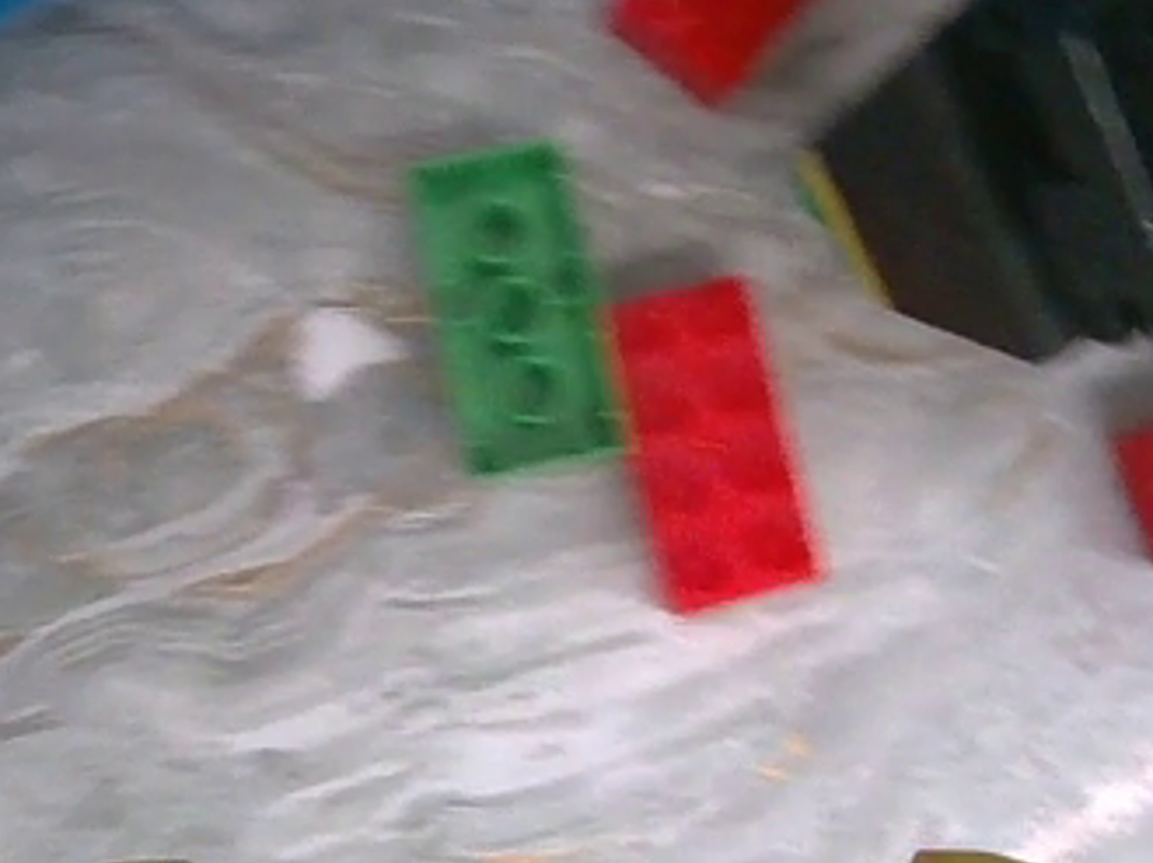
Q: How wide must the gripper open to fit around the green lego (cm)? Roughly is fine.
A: 3 centimetres
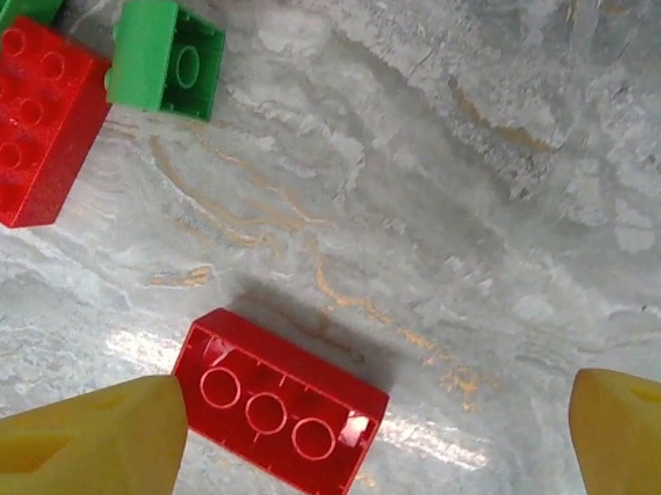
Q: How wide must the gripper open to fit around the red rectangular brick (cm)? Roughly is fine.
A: 4 centimetres
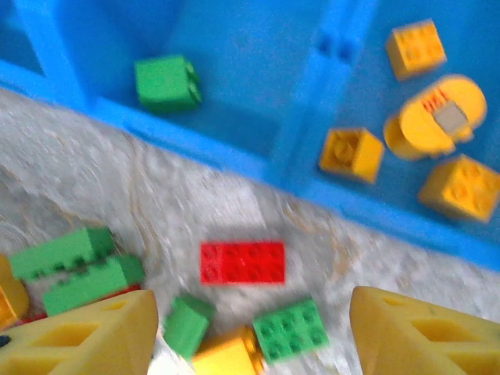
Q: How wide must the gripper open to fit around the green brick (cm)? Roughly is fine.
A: 5 centimetres
